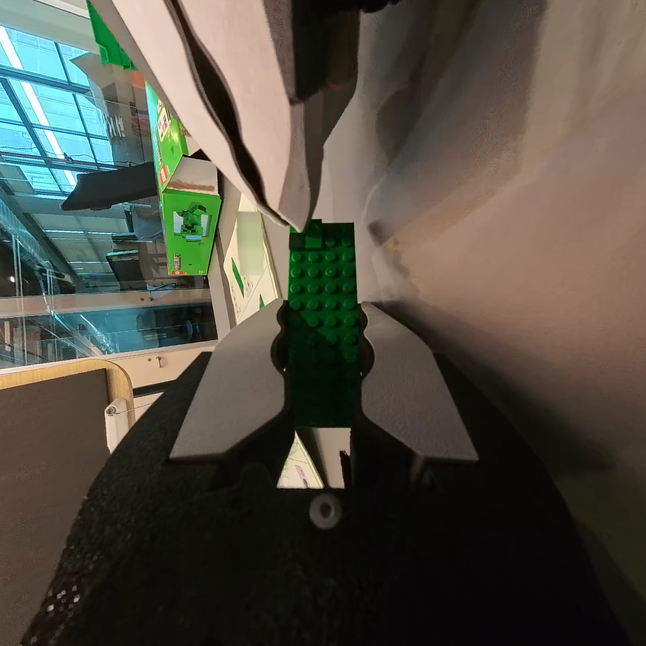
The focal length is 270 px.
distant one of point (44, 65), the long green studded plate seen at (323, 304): Point (44, 65)
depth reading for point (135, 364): 330 cm
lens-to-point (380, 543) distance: 5 cm
